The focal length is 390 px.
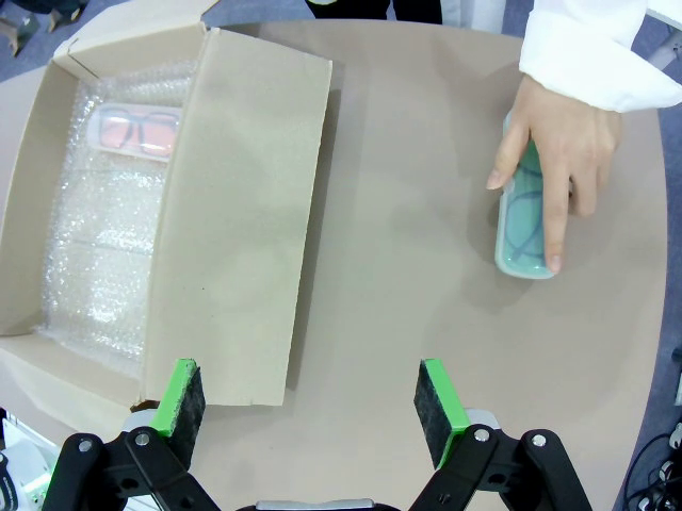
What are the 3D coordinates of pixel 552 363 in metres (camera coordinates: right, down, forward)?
(0.200, 0.095, 0.321)

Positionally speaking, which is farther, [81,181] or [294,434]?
[81,181]

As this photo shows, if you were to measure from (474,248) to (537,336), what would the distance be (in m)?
0.104

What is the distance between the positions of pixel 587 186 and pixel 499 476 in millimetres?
272

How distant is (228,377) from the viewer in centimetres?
31.3

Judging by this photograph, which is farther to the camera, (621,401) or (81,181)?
(81,181)

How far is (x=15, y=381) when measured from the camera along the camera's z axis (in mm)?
348

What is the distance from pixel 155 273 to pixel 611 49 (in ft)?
1.307

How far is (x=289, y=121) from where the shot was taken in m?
0.333

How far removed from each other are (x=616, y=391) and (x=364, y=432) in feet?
0.853

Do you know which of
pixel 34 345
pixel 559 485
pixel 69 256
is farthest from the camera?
pixel 69 256

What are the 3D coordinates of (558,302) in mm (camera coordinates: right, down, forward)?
(205, 38, 325)

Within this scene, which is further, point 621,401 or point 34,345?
point 34,345

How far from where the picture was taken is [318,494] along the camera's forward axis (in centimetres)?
34.7

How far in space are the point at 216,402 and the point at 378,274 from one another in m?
0.186

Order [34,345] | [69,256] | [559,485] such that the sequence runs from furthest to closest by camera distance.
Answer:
[69,256], [34,345], [559,485]

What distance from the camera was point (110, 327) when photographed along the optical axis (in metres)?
0.390

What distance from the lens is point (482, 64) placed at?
0.355 metres

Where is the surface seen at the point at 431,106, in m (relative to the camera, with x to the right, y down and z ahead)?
(0.090, -0.156, 0.360)

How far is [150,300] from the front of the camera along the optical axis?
0.285m

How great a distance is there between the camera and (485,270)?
33.9 cm

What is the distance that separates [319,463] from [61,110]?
1.738 feet

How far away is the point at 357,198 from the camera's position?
36.3 centimetres
